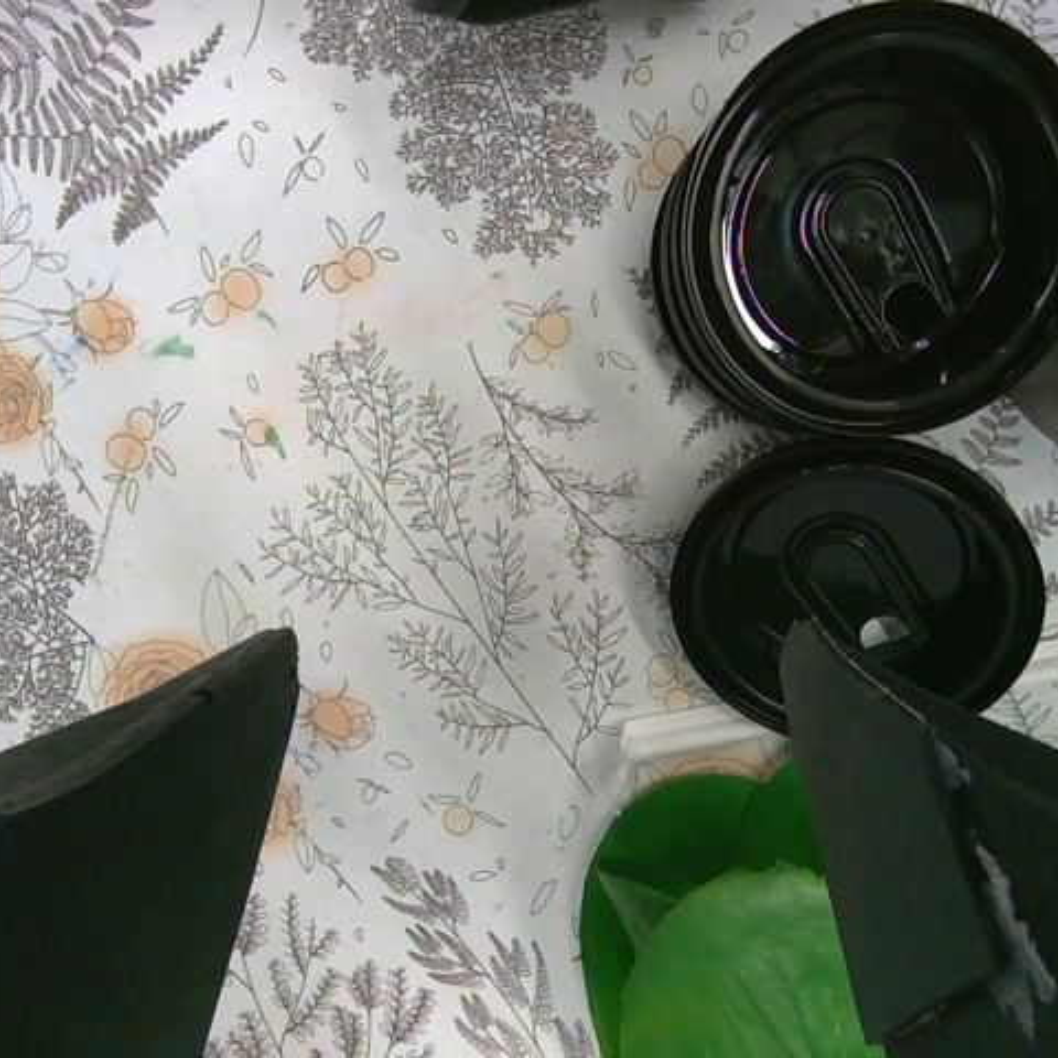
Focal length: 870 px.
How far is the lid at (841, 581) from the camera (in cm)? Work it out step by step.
Physical size ≈ 8.8 cm
Edge pixels: (670, 601), (1036, 560)
Size in the image = √((1036 - 670)² + (601 - 560)²) = 368 px
Depth = focal length × physical size / size in the image = 870 × 8.8 / 368 = 20.8 cm
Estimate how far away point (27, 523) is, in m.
0.266
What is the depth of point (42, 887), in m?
0.075
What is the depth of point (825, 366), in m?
0.202
